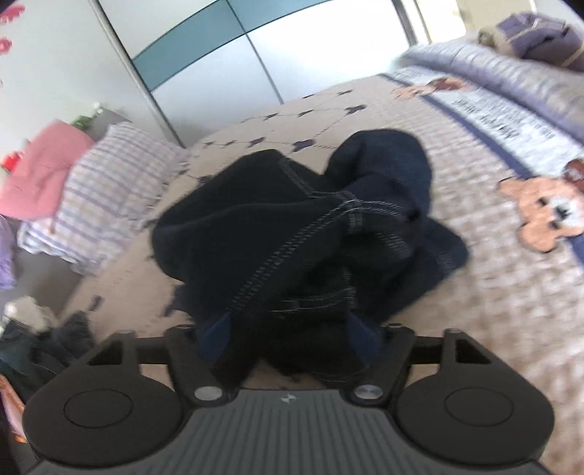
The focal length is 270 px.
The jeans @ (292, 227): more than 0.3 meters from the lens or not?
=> no
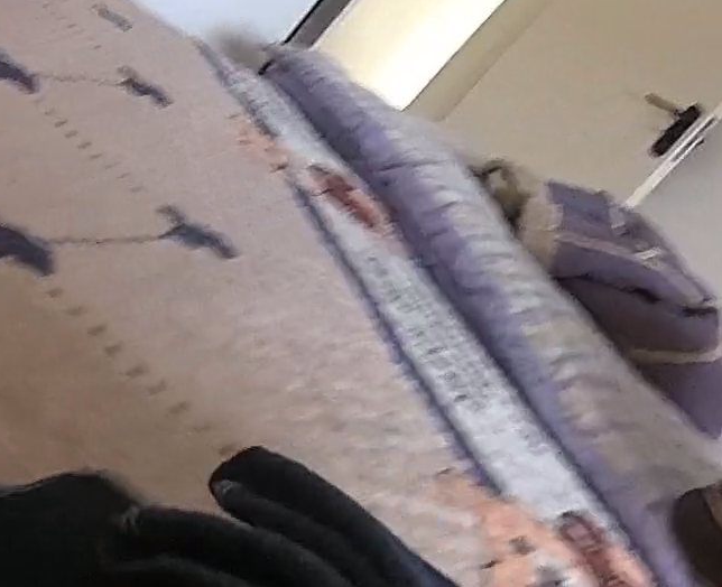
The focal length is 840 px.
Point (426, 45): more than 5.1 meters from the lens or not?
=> no
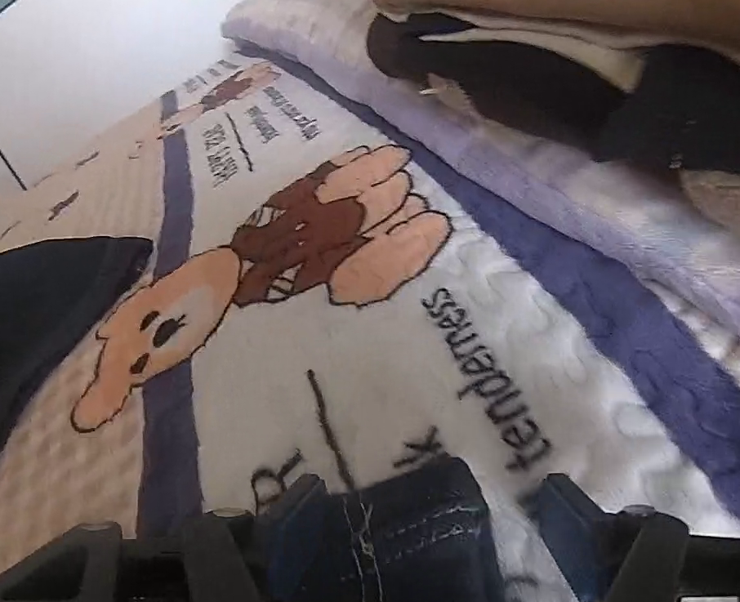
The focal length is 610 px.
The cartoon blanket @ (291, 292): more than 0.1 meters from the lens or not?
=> yes
